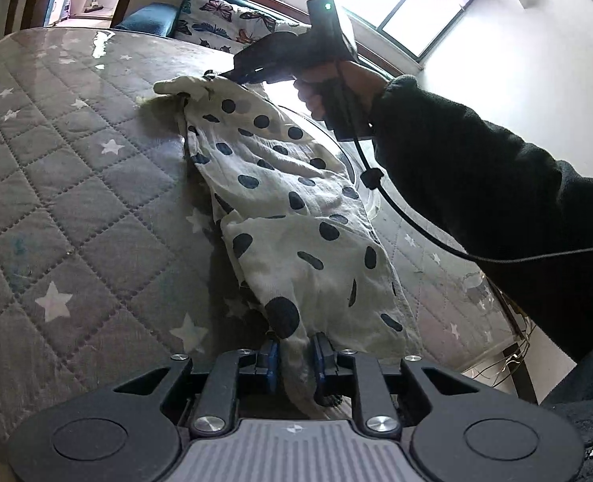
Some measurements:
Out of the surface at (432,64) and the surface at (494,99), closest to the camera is the surface at (494,99).
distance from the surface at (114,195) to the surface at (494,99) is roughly 2.925 m
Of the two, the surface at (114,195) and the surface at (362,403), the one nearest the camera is the surface at (362,403).
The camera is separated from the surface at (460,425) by 0.051 m.
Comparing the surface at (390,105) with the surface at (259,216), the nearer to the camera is the surface at (259,216).
